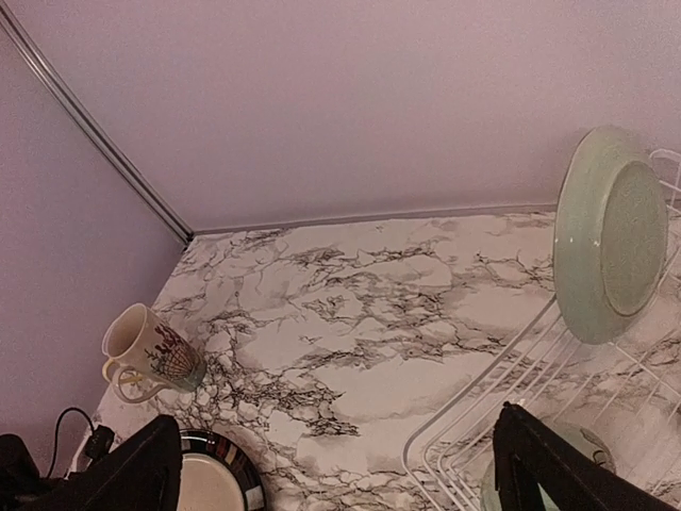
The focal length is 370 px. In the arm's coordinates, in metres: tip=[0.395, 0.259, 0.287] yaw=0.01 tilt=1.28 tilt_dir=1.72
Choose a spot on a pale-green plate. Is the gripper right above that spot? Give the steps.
Pale-green plate: pixel (611, 217)
Where the gripper would land: (462, 503)
Offset right in the picture ≈ 0.179 m
Offset up in the picture ≈ 0.147 m
Picture right, in the arm's axes = (cos(yaw), sin(yaw)) = (cos(0.01), sin(0.01)) = (1.000, 0.010)
Picture up, in the arm's axes = (-sin(yaw), cos(yaw)) = (-0.010, 1.000)
Move = offset right * picture right + offset up * picture up = 0.179 * (1.000, 0.010) + 0.147 * (-0.010, 1.000) = (0.178, 0.149) m
New position = tip + move = (0.395, 0.259) + (0.178, 0.149) = (0.573, 0.408) m
Distance to move = sqrt(0.178^2 + 0.149^2) = 0.232 m
Lined up (within 0.02 m)? 0.232 >= 0.02, so no
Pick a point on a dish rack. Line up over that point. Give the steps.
Dish rack: pixel (618, 388)
Where the gripper would land: (462, 503)
Offset right in the picture ≈ 0.176 m
Offset up in the picture ≈ 0.063 m
Picture right, in the arm's axes = (cos(yaw), sin(yaw)) = (cos(0.01), sin(0.01)) = (1.000, 0.010)
Picture up, in the arm's axes = (-sin(yaw), cos(yaw)) = (-0.010, 1.000)
Move = offset right * picture right + offset up * picture up = 0.176 * (1.000, 0.010) + 0.063 * (-0.010, 1.000) = (0.175, 0.065) m
New position = tip + move = (0.395, 0.259) + (0.175, 0.065) = (0.570, 0.324) m
Distance to move = sqrt(0.175^2 + 0.065^2) = 0.187 m
Already lined up (within 0.02 m)? 0.187 >= 0.02, so no
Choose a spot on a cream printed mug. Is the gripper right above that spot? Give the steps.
Cream printed mug: pixel (143, 348)
Where the gripper would land: (462, 503)
Offset right in the picture ≈ -0.349 m
Offset up in the picture ≈ 0.193 m
Picture right, in the arm's axes = (cos(yaw), sin(yaw)) = (cos(0.01), sin(0.01)) = (1.000, 0.010)
Picture up, in the arm's axes = (-sin(yaw), cos(yaw)) = (-0.010, 1.000)
Move = offset right * picture right + offset up * picture up = -0.349 * (1.000, 0.010) + 0.193 * (-0.010, 1.000) = (-0.351, 0.190) m
New position = tip + move = (0.395, 0.259) + (-0.351, 0.190) = (0.044, 0.449) m
Distance to move = sqrt((-0.351)^2 + 0.190^2) = 0.399 m
Lined up (within 0.02 m)? 0.399 >= 0.02, so no
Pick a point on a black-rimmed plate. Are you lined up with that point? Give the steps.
Black-rimmed plate: pixel (220, 479)
Where the gripper would land: (462, 503)
Offset right in the picture ≈ -0.285 m
Offset up in the picture ≈ 0.049 m
Picture right, in the arm's axes = (cos(yaw), sin(yaw)) = (cos(0.01), sin(0.01)) = (1.000, 0.010)
Picture up, in the arm's axes = (-sin(yaw), cos(yaw)) = (-0.010, 1.000)
Move = offset right * picture right + offset up * picture up = -0.285 * (1.000, 0.010) + 0.049 * (-0.010, 1.000) = (-0.285, 0.046) m
New position = tip + move = (0.395, 0.259) + (-0.285, 0.046) = (0.110, 0.305) m
Distance to move = sqrt((-0.285)^2 + 0.046^2) = 0.289 m
Lined up (within 0.02 m)? 0.289 >= 0.02, so no
